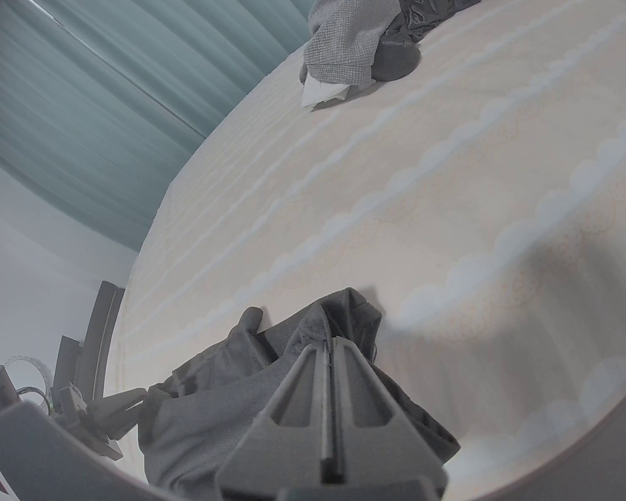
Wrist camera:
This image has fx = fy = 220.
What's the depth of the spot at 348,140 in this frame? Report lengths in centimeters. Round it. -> 19 cm
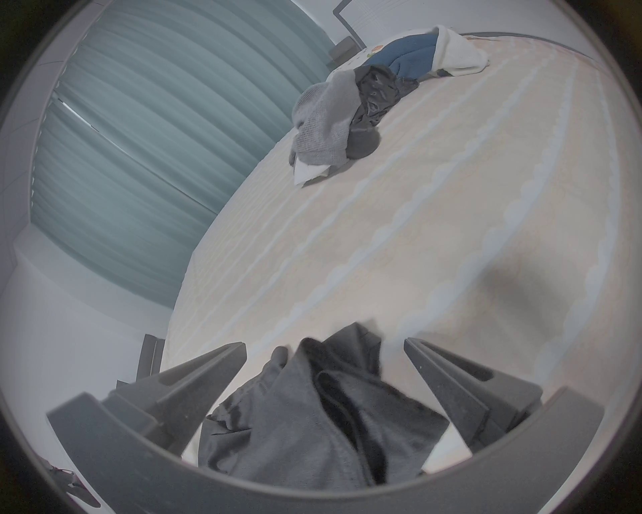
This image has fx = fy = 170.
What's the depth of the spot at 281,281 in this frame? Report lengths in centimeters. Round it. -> 22 cm
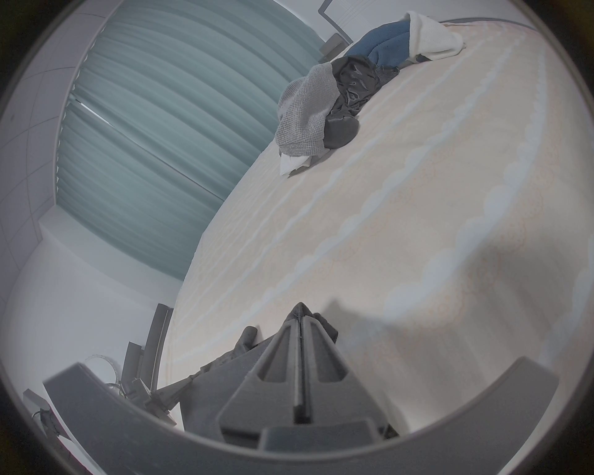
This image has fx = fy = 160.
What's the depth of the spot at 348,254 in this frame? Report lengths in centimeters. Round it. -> 12 cm
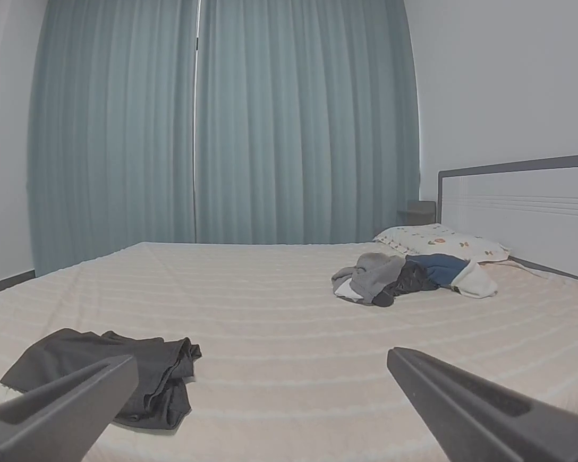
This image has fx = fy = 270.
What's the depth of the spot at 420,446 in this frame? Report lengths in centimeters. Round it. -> 29 cm
